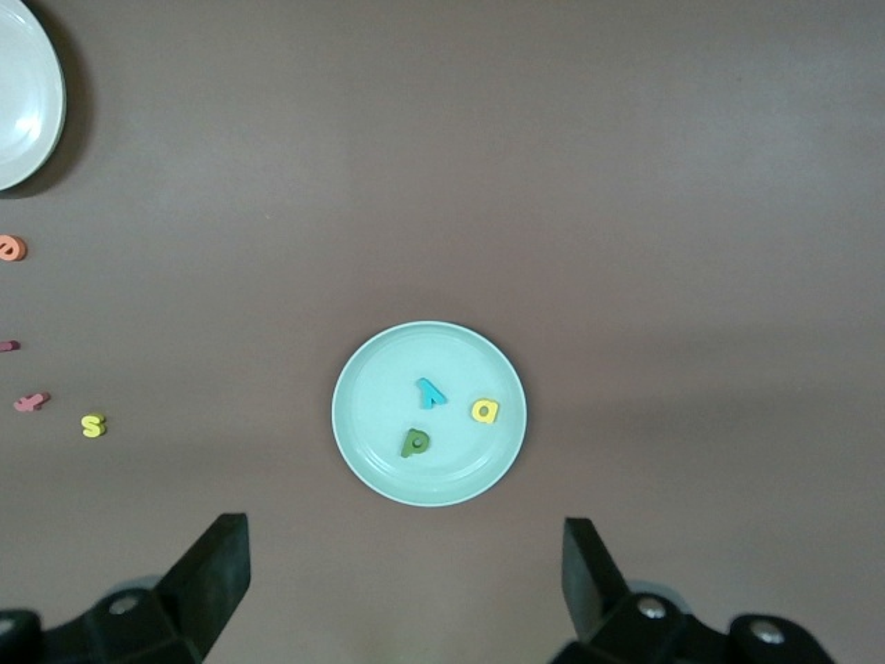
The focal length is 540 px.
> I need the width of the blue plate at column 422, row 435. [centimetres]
Maybe 19.8 centimetres.
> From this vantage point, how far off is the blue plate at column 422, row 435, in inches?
Depth: 22.3 inches.
